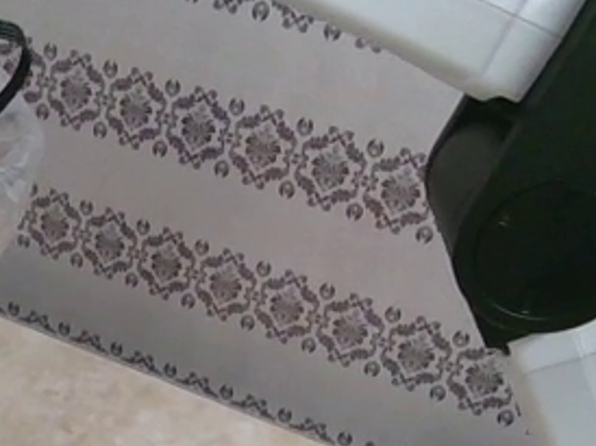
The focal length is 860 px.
What depth would a depth sensor at the camera report for the point at (x=172, y=57) in cm?

74.1 cm

What depth would a depth sensor at the camera report for the point at (x=420, y=103) in cm?

70.8 cm

What depth would a depth sensor at the camera report for the point at (x=64, y=286) in cm?

83.1 cm

What depth would a depth sensor at the camera report for the point at (x=157, y=251) in cm?

79.7 cm

What depth would a depth sensor at the camera report for the point at (x=473, y=42) in cm?

30.4 cm

What depth would a depth sensor at the camera report for the point at (x=14, y=3) in cm?

75.9 cm

Tell me the distance between the point at (x=157, y=251) and the point at (x=64, y=286). Report lengths in cm.

11.2 cm

